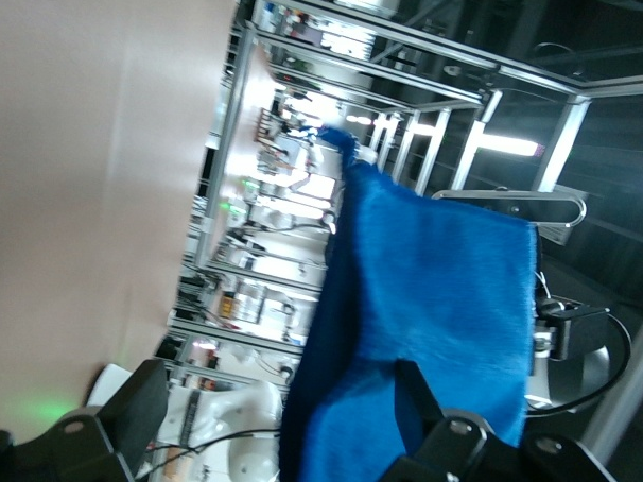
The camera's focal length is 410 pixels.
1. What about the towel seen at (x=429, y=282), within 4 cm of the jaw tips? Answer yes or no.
no
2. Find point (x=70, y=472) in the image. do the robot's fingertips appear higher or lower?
higher
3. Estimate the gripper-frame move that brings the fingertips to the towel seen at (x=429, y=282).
6.3 cm to the right, 3.9 cm up and 1.6 cm forward
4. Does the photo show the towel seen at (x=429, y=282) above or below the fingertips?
above
